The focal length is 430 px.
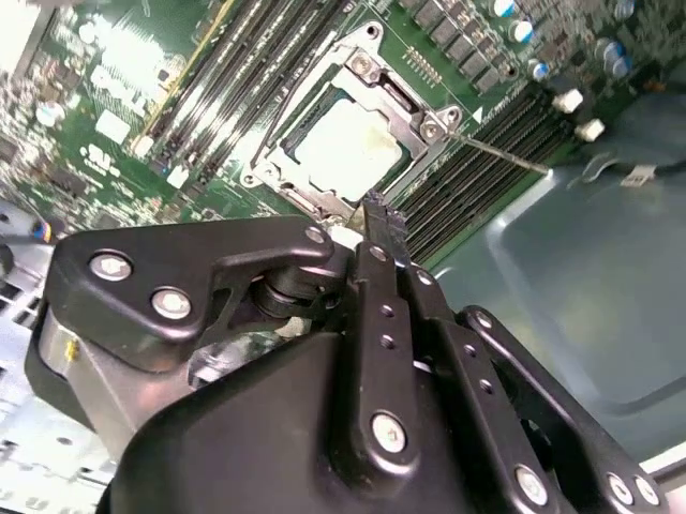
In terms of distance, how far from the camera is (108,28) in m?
0.184

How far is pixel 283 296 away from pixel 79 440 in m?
0.179

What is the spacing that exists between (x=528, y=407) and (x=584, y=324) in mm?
90

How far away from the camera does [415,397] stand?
72 mm

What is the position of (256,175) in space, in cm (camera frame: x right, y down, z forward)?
(-4.4, -4.1, 22.0)

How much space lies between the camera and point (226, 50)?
7.40 inches

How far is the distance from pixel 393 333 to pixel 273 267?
1.30 inches

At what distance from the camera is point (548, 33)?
192 millimetres

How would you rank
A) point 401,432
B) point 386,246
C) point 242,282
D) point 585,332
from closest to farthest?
point 401,432 → point 242,282 → point 386,246 → point 585,332

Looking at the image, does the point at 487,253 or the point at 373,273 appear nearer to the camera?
the point at 373,273

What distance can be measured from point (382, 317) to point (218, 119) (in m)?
0.155

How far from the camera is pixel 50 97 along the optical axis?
0.649 feet

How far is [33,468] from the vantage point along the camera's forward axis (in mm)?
223

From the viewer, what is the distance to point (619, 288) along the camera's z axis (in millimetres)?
167

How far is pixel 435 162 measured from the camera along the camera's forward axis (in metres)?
0.224

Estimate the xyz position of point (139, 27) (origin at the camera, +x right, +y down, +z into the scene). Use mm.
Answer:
(-88, -100, 184)

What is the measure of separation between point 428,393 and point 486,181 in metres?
0.171

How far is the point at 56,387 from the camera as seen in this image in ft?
0.253

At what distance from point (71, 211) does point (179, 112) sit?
0.293ft

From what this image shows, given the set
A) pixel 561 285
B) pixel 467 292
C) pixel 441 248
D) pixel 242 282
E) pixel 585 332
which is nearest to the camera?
pixel 242 282

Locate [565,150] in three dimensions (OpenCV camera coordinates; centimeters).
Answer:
(11.8, -5.5, 22.2)

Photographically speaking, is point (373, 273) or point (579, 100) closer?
point (373, 273)

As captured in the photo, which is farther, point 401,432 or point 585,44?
point 585,44
